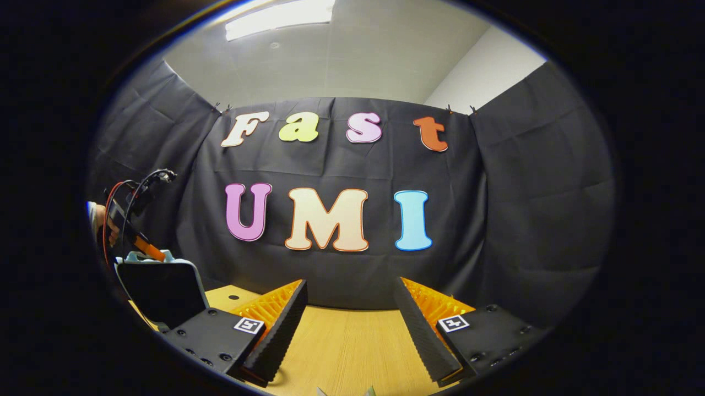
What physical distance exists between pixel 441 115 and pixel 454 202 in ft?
2.270

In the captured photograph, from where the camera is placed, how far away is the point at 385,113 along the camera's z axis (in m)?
0.935

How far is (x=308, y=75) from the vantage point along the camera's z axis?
5.583 feet

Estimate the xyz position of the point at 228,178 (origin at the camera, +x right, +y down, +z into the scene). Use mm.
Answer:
(-669, -147, 776)

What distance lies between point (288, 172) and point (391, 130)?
0.616m

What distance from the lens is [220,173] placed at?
782 mm

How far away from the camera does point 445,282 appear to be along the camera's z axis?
0.741 m

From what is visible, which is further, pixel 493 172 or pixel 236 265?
pixel 493 172

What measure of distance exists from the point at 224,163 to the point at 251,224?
0.466 m

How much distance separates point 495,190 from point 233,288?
61.68 inches

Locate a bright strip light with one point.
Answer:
(281,19)

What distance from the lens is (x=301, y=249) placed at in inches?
28.07

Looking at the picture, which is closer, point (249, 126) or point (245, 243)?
point (245, 243)

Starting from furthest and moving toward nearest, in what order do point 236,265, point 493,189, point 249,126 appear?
point 249,126 → point 493,189 → point 236,265

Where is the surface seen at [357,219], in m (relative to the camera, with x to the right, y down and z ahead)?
(0.020, 0.086, 0.763)

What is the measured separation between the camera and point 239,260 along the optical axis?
691 millimetres

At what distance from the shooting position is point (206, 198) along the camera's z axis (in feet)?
2.444

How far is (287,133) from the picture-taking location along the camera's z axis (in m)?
0.877
